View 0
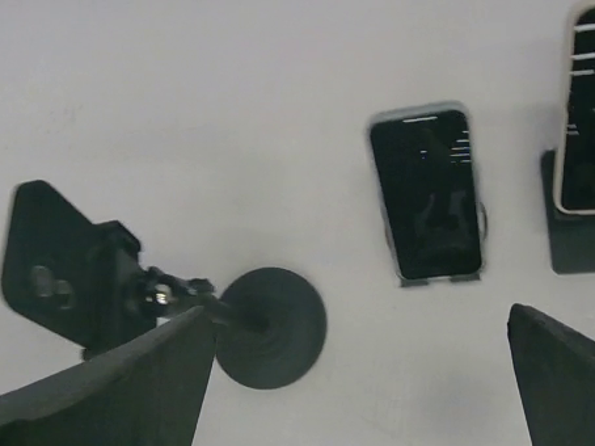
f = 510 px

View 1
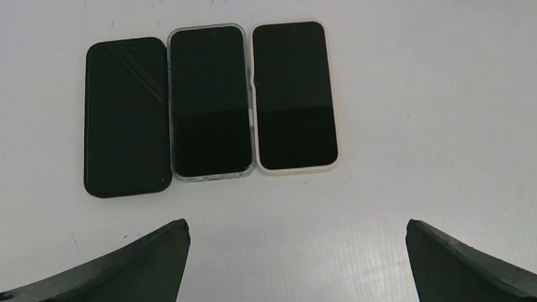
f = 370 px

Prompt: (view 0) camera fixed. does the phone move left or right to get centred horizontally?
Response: left

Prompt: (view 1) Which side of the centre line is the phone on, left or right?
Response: left

